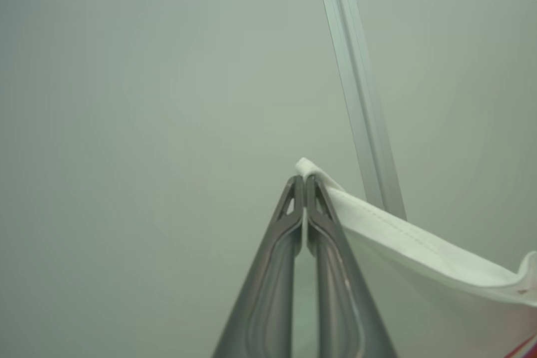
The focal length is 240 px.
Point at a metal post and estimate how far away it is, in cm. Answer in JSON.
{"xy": [364, 108], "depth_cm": 44.6}
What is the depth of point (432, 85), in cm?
47.2
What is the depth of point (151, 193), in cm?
35.8
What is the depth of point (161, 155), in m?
0.364
